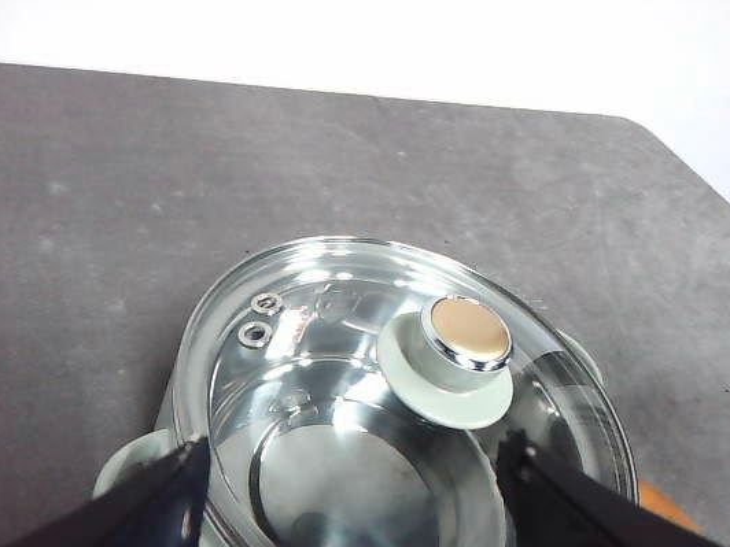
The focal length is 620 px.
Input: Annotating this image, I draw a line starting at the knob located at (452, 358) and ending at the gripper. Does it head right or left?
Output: left
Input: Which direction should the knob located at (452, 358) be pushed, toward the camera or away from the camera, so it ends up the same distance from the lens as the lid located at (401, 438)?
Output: away from the camera
